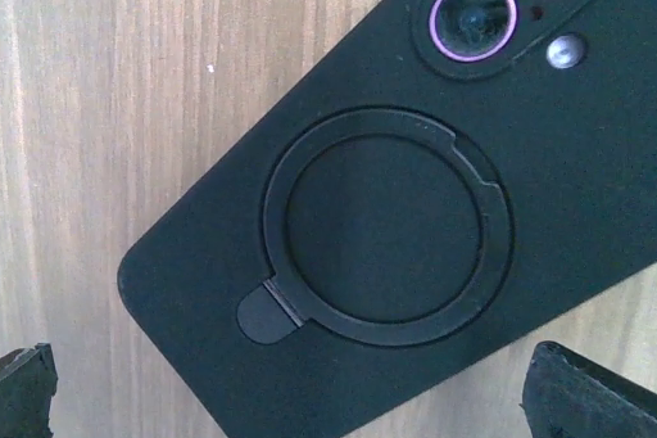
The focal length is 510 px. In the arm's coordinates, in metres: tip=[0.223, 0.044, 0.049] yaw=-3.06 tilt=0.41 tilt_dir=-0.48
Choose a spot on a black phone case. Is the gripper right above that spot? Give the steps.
Black phone case: at (424, 203)
Where the gripper would land: (329, 311)
Offset right in the picture ≈ 0.020 m
Offset up in the picture ≈ 0.028 m
Picture right, in the arm's axes = (cos(yaw), sin(yaw)) = (cos(-3.06), sin(-3.06)) = (-0.997, -0.082)
Picture up, in the arm's axes = (-sin(yaw), cos(yaw)) = (0.082, -0.997)
Move = offset right * picture right + offset up * picture up = 0.020 * (-0.997, -0.082) + 0.028 * (0.082, -0.997) = (-0.018, -0.030) m
Goal = tip + move = (0.223, 0.044) + (-0.018, -0.030) = (0.205, 0.014) m
Length of the move = sqrt((-0.018)^2 + (-0.030)^2) = 0.035 m
Lined up (within 0.02 m)? 0.035 >= 0.02, so no
